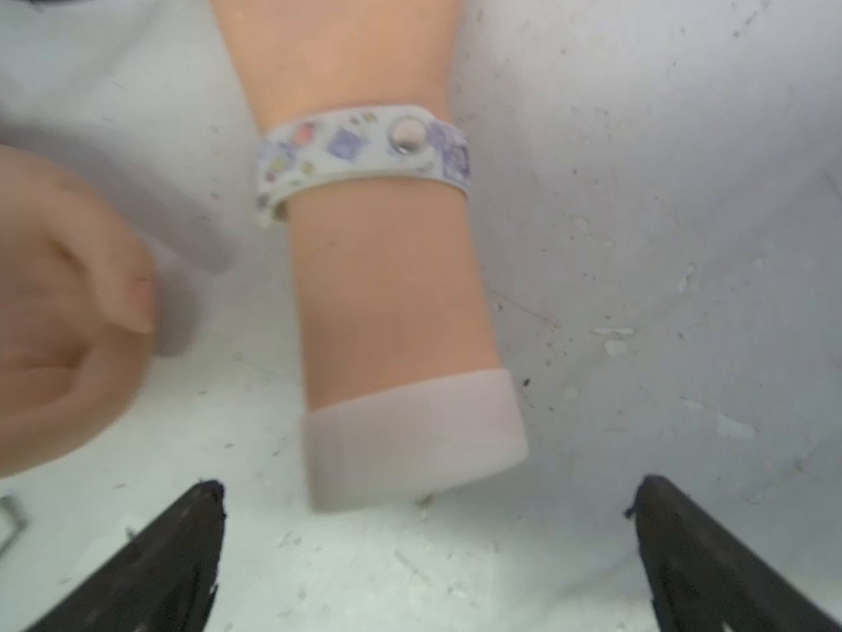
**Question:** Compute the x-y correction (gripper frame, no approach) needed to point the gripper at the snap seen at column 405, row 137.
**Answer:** left by 0.005 meters / up by 0.066 meters

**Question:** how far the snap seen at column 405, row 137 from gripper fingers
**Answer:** 0.076 meters

